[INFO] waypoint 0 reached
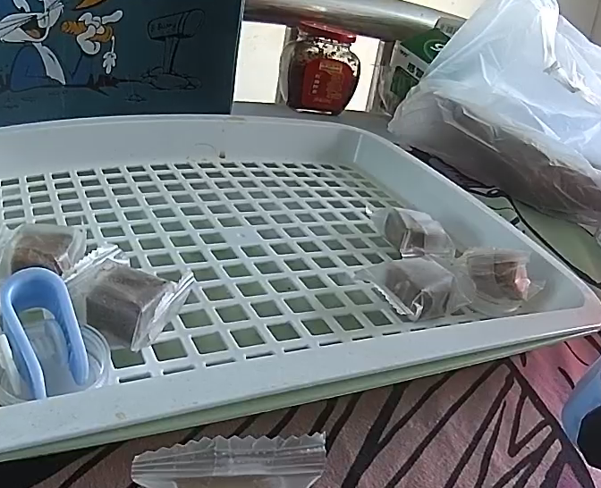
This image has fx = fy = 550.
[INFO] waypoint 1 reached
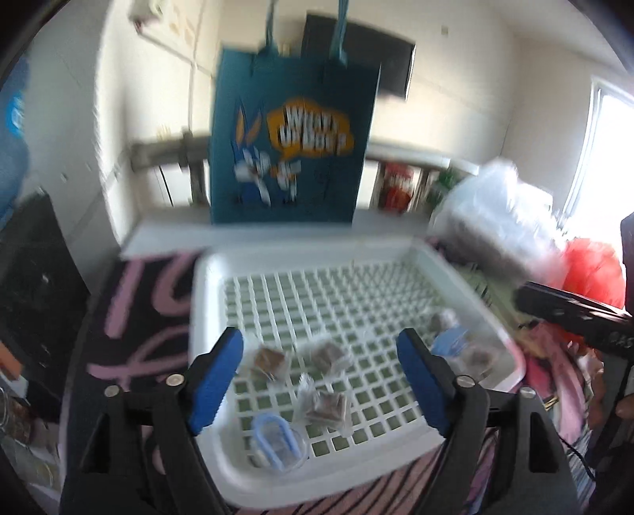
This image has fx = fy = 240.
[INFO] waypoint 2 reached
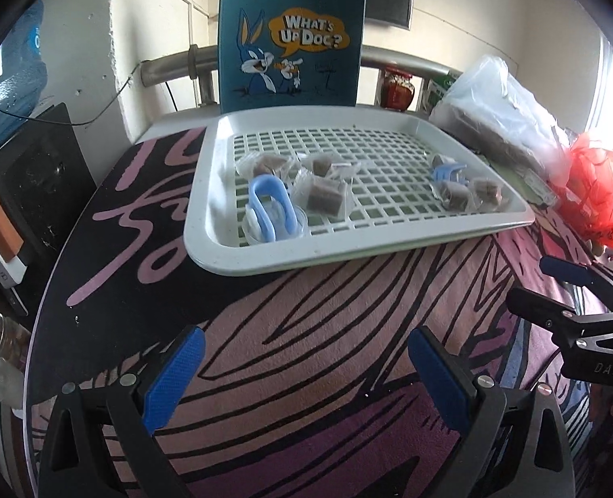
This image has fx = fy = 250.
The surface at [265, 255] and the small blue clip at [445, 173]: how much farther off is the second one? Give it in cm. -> 8.6
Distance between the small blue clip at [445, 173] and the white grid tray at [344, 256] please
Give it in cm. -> 15.9
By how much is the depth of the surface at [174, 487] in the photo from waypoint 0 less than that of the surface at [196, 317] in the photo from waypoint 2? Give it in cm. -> 3.4
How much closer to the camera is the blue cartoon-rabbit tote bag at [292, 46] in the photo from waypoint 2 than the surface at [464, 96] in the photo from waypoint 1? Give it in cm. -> 99.8
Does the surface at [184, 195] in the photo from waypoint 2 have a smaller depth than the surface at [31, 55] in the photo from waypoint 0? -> yes
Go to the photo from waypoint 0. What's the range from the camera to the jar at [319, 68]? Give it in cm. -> 57.8
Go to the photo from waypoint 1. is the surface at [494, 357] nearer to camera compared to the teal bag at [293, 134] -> yes
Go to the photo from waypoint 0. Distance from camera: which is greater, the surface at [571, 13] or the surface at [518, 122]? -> surface at [571, 13]
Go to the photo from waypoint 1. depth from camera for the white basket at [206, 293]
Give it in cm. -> 21.1
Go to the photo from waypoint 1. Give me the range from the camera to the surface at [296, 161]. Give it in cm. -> 36.9
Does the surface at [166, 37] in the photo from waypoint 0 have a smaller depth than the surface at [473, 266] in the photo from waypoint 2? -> no
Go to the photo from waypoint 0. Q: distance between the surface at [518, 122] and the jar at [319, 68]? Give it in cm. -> 21.3
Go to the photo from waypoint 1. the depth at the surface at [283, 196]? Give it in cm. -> 39.4
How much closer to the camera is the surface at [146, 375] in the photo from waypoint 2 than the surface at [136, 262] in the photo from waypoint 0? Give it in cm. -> 17.5
